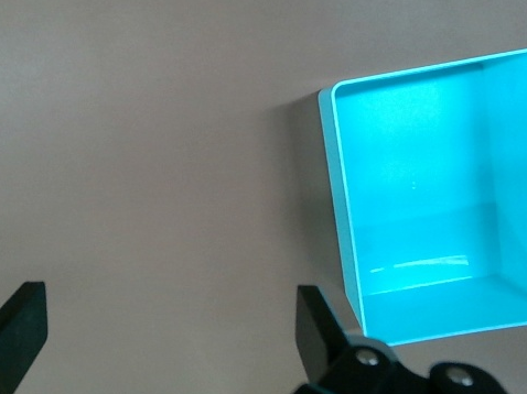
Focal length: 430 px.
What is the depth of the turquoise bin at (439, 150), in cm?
54.1
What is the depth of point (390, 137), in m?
0.58
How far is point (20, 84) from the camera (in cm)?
57.3
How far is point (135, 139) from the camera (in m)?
0.58
